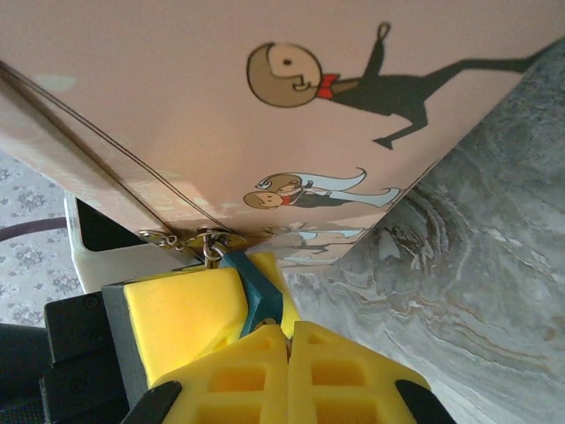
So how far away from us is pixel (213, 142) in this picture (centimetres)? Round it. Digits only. 6
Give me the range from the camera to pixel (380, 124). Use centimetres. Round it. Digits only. 6
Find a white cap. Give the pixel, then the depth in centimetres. white cap not found
